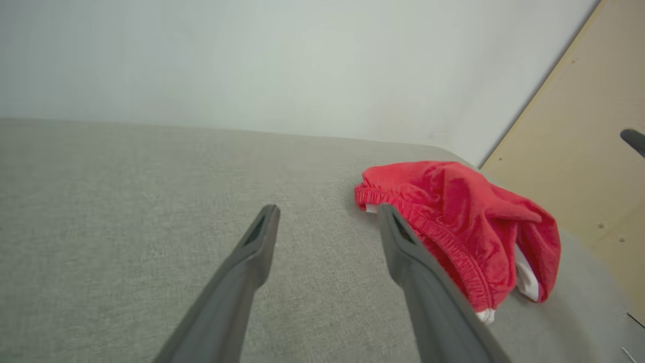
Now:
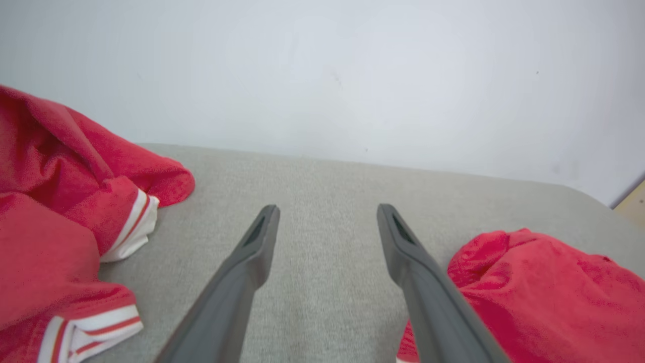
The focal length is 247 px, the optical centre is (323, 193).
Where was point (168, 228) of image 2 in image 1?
out of view
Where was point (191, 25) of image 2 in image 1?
out of view
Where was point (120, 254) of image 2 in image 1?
out of view
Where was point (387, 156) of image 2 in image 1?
[271, 130]
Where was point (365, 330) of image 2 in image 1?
[130, 315]
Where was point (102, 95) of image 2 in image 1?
out of view
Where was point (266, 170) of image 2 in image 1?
[60, 138]
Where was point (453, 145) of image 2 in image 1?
[335, 116]
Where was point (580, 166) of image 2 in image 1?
[448, 132]
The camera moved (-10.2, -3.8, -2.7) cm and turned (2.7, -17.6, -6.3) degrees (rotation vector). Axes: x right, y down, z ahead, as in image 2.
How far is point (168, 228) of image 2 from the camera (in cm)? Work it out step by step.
Match in image 1: out of view, so can't triangulate
Estimated depth ≈ 22.6 cm
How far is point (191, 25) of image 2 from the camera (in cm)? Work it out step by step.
Match in image 1: out of view, so can't triangulate
Estimated depth ≈ 47.0 cm
